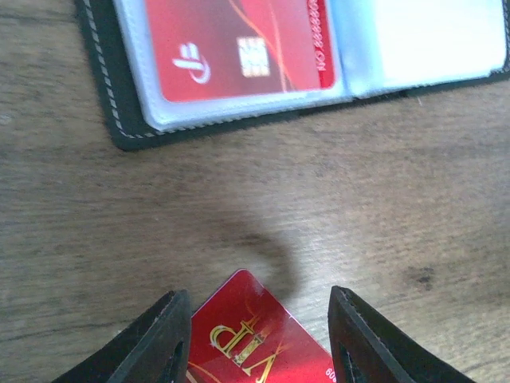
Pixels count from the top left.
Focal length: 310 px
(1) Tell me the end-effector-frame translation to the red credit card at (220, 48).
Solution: left: 0.011 metres / up: 0.072 metres / forward: 0.023 metres
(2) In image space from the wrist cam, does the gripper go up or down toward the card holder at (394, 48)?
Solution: up
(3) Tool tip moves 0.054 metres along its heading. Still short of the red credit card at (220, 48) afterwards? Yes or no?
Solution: no
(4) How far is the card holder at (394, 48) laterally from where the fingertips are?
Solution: right: 0.044 metres
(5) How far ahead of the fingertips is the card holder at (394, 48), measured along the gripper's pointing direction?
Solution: 0.040 metres
